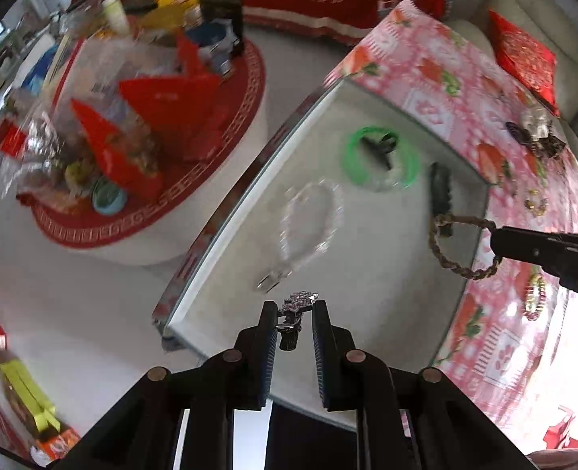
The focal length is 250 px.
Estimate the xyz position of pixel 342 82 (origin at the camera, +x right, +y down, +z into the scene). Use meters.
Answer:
(0.056, -0.165, 0.226)

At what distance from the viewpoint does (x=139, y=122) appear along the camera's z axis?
38.1 centimetres

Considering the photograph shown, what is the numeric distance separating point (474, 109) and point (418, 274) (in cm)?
31.6

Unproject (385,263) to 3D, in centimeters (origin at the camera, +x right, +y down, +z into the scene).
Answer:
(8.8, 2.6, 21.3)

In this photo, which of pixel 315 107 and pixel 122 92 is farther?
pixel 122 92

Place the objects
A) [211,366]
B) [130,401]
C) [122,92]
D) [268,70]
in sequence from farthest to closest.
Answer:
[268,70], [122,92], [211,366], [130,401]

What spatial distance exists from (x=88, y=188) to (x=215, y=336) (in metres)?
0.424

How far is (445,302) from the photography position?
0.651ft

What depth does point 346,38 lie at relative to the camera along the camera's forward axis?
2.801 feet

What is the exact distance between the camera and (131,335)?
681 mm

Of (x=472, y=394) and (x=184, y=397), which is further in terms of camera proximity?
(x=472, y=394)

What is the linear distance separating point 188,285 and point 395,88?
1.122 feet

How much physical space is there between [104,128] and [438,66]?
556 millimetres

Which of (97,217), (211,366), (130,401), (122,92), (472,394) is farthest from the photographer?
(97,217)

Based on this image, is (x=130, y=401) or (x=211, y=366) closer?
(x=130, y=401)

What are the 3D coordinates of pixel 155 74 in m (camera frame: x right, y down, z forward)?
(-0.261, -0.313, 0.355)

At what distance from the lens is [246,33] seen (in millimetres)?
968

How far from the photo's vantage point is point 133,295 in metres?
0.713

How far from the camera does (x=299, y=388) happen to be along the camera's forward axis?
7.32 inches

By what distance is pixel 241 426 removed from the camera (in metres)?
0.634

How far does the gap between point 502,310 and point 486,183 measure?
161 millimetres

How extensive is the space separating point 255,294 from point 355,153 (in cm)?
16.4

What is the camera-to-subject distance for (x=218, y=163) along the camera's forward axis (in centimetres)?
44.6
